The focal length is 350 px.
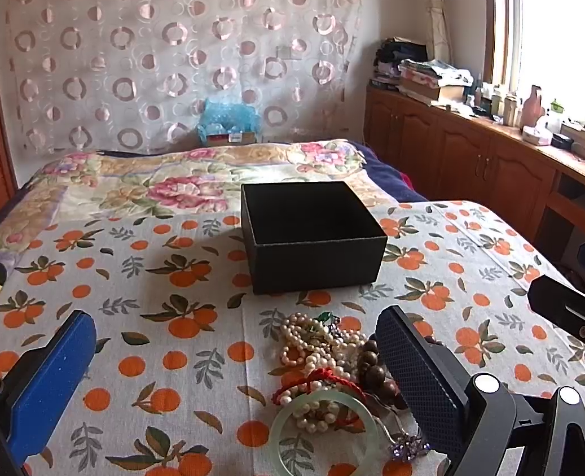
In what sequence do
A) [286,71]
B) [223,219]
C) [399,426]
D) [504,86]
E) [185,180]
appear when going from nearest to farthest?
[399,426] → [223,219] → [185,180] → [504,86] → [286,71]

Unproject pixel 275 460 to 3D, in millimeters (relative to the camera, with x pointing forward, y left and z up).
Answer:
(187, 5, -140)

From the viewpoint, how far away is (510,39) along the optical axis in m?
1.536

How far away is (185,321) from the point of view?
28.9 cm

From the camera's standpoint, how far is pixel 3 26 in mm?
1255

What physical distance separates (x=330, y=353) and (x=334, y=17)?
2.251 metres

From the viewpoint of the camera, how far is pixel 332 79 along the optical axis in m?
2.099

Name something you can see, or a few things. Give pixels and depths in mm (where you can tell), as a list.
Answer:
- pale green bangle (324, 441)
- open black box (313, 236)
- floral quilt (190, 177): 1278 mm

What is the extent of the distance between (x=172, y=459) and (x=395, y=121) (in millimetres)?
2196

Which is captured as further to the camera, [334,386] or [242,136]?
[242,136]

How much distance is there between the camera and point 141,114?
1.898 metres

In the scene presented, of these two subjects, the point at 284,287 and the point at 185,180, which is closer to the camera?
the point at 284,287

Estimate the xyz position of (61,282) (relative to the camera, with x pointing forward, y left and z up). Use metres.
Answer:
(0.304, 0.239, -0.052)

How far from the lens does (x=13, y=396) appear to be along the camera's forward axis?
54 millimetres

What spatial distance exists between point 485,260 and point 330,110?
200.8 centimetres

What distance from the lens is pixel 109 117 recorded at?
6.006 ft

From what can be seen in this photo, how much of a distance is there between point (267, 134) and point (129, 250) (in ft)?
6.466

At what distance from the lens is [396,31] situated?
6.898 feet
